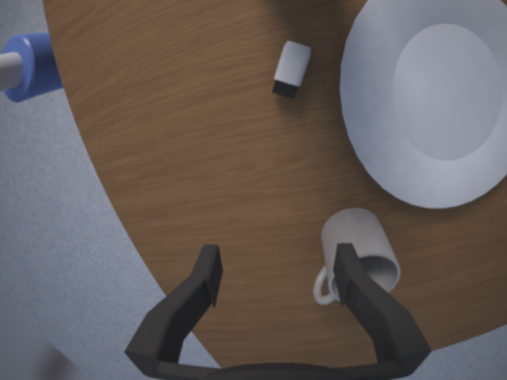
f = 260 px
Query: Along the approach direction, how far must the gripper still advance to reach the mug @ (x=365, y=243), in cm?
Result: Measured along the approach axis, the fingertips are short of the mug @ (x=365, y=243) by 5.2cm.
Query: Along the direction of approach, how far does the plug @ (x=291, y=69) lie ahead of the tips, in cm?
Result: The axial distance from the jaws to the plug @ (x=291, y=69) is 9.7cm.
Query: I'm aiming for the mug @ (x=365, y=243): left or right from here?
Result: With respect to the fingers, the mug @ (x=365, y=243) is located on the right.
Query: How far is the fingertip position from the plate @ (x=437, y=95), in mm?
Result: Measured at the fingertips, my distance to the plate @ (x=437, y=95) is 215mm.
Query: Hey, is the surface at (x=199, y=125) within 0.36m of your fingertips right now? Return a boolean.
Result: True
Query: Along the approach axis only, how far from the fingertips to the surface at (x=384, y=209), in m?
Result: Measured along the approach axis, the fingertips are short of the surface at (x=384, y=209) by 0.113m.
